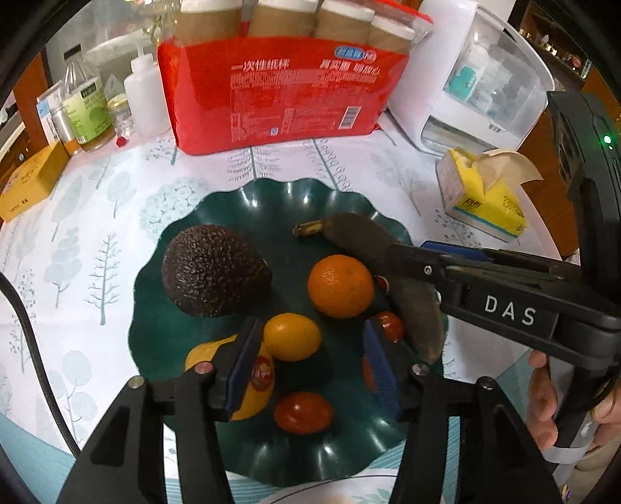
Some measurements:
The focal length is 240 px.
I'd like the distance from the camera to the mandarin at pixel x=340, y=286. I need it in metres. About 0.15 m.
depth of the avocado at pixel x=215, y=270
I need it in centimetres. About 13 cm.
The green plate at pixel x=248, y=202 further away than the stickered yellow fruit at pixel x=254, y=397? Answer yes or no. Yes.
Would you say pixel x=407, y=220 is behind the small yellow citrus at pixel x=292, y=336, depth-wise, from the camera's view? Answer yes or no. Yes.
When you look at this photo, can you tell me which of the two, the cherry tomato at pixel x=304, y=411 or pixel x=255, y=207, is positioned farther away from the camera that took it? Pixel x=255, y=207.
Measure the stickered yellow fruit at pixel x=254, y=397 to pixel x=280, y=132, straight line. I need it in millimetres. About 269 mm.
